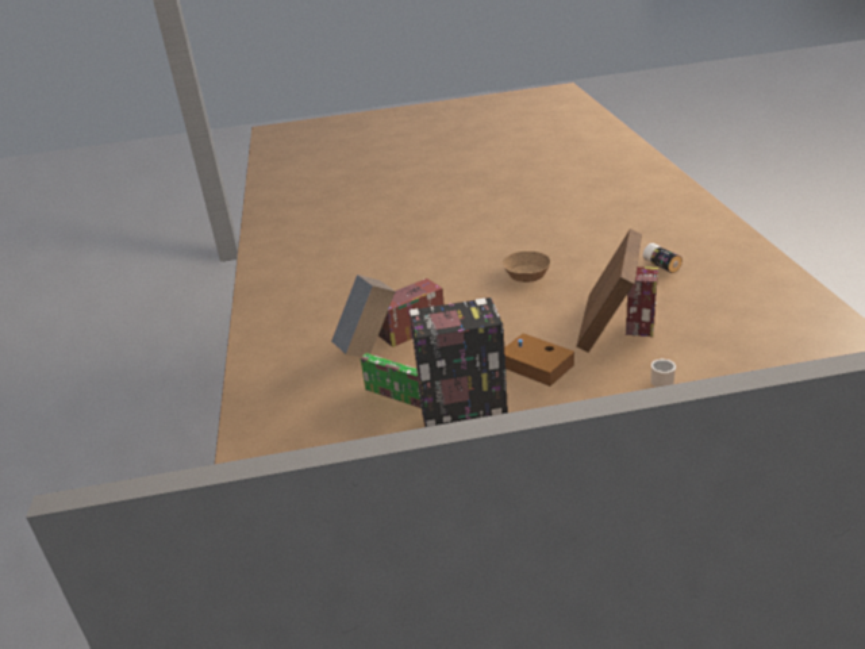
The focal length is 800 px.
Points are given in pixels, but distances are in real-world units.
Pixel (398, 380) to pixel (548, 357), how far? ~218mm
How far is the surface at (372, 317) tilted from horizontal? ~90°
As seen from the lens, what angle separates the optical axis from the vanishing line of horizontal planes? ~31°
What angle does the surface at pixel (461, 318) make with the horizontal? ~0°
